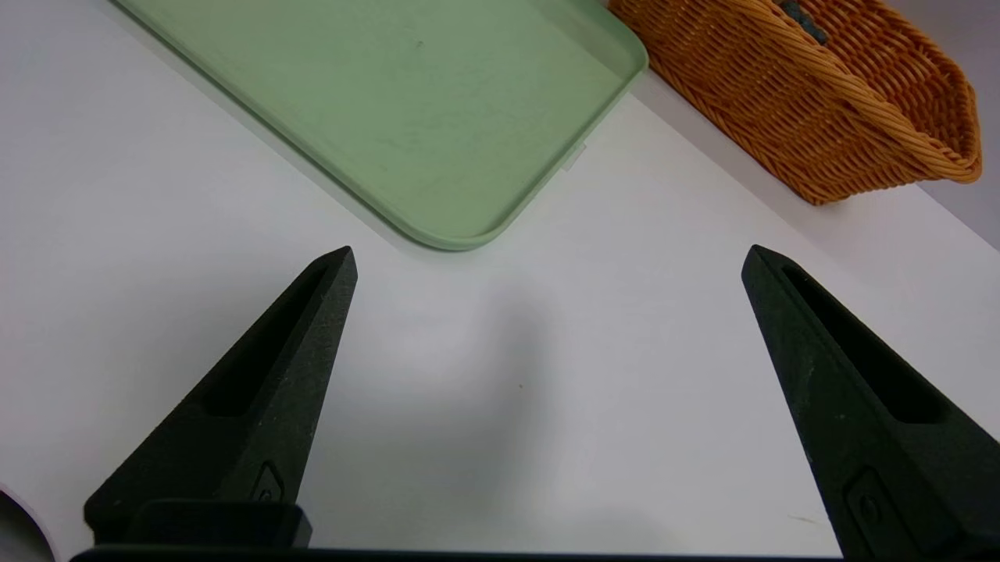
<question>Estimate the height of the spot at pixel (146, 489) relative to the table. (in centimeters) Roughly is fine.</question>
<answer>Its height is 11 cm.</answer>
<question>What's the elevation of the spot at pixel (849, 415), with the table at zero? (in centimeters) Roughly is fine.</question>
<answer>Its height is 14 cm.</answer>
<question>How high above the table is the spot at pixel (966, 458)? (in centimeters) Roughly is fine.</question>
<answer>Its height is 15 cm.</answer>
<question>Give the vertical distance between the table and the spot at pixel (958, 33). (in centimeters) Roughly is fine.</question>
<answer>Its height is 10 cm.</answer>
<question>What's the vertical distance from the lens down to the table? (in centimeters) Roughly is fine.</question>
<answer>The camera is at 19 cm.</answer>
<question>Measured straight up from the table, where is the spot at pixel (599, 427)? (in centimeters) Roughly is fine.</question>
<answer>It's 0 cm up.</answer>
